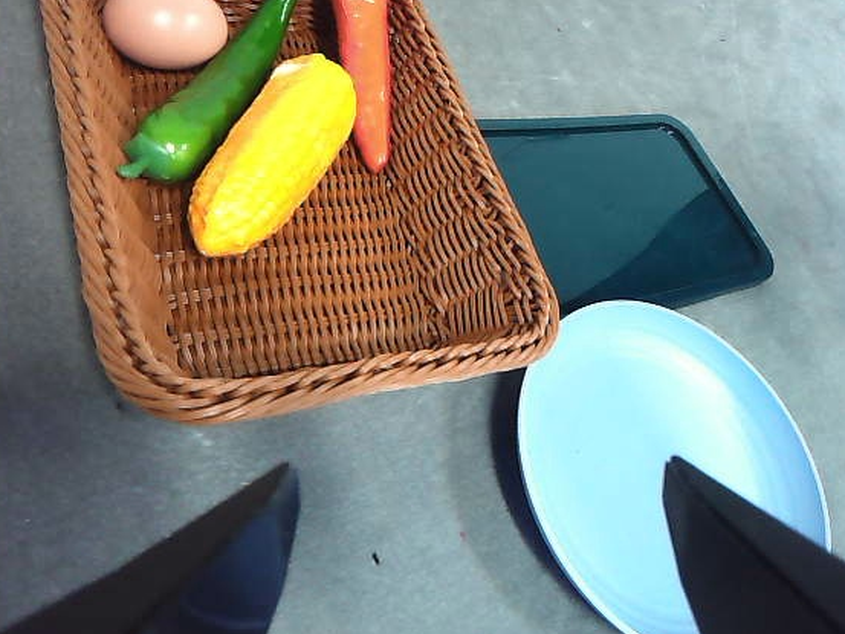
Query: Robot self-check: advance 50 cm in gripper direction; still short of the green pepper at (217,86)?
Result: No
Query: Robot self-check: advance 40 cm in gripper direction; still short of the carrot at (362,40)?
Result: No
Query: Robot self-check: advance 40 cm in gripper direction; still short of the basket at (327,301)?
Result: No
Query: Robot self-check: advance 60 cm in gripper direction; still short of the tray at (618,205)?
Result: No
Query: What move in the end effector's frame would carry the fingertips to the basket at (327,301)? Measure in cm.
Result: The TCP reaches the basket at (327,301) after a tool-frame translation of 8 cm to the left, 5 cm down and 22 cm forward.
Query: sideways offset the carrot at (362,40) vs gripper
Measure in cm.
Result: That's 7 cm to the left.
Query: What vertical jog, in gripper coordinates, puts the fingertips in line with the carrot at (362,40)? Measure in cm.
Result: The gripper's vertical error to the carrot at (362,40), expressed in its own frame, is 8 cm up.
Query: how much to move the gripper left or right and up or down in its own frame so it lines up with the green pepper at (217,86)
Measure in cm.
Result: Move 13 cm to the left and 6 cm up.
